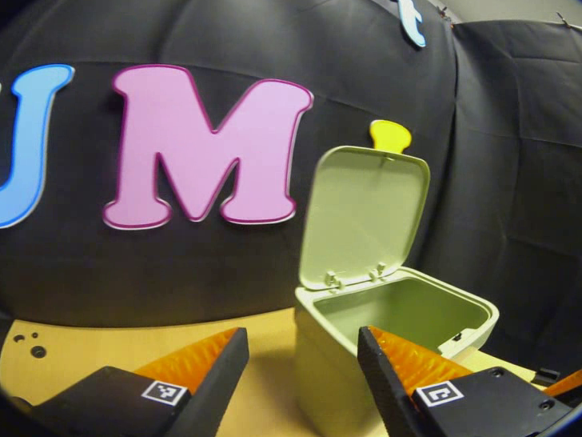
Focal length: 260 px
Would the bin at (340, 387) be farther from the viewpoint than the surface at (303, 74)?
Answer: no
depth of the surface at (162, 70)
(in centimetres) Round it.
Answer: 32 centimetres
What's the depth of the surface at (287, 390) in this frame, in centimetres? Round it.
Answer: 39 centimetres
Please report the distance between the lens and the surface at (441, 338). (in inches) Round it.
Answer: 11 inches
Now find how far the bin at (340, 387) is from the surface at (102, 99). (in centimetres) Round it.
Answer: 56 centimetres
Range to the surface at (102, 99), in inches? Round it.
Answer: 11 inches
